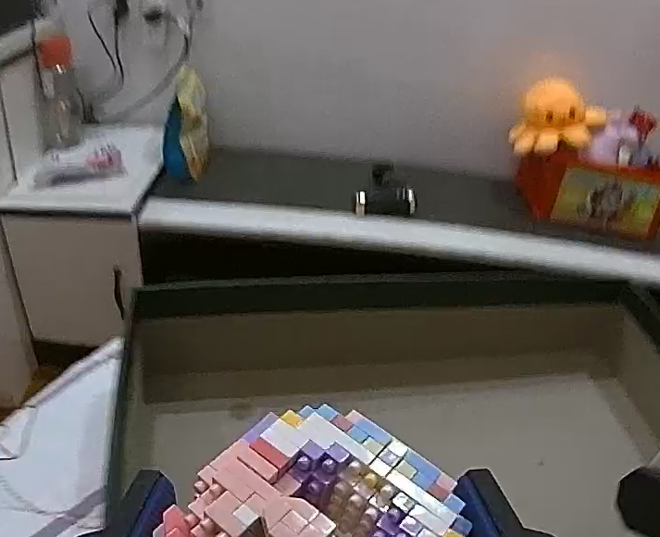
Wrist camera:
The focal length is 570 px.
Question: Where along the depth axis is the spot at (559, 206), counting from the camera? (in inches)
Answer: Around 45.2 in.

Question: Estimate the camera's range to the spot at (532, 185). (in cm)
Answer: Around 120.2 cm.

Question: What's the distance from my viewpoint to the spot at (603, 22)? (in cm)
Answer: Around 112.0 cm.

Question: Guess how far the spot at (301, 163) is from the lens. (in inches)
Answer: Around 49.6 in.

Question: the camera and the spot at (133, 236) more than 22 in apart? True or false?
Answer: True.

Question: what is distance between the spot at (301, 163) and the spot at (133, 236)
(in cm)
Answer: Around 42.2 cm.

